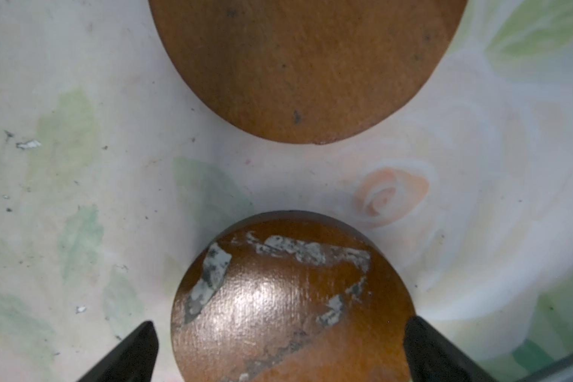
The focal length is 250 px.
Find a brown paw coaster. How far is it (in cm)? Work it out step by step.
Location: (293, 310)
Endpoints: (173, 306), (412, 306)
Span in pixels = 412 - 173 = 239 px
Physical span ≈ 10.3 cm
Depth = focal length · physical span / span in pixels = 250 · 10.3 / 239 = 10.8 cm
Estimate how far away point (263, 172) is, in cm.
10.9
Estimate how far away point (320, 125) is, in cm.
9.5
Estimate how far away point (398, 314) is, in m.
0.107
